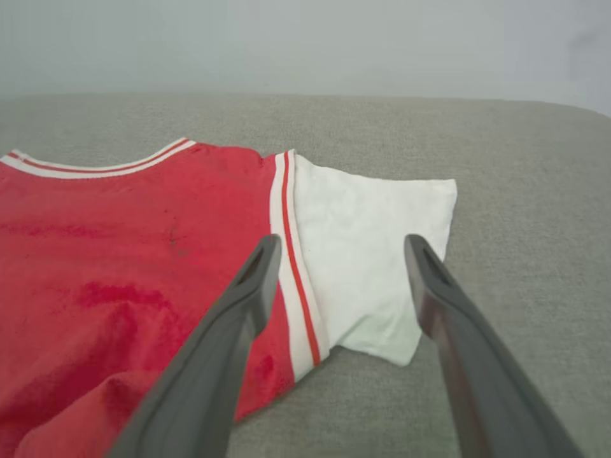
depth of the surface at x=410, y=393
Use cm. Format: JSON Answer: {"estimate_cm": 14.2}
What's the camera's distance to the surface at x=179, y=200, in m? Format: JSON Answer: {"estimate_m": 0.227}
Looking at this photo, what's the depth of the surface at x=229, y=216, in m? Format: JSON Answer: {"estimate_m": 0.215}
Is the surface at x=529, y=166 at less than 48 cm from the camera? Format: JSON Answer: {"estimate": true}
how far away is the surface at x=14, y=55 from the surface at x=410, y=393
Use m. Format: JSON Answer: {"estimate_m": 0.720}
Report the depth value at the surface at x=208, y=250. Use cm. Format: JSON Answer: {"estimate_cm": 19.9}
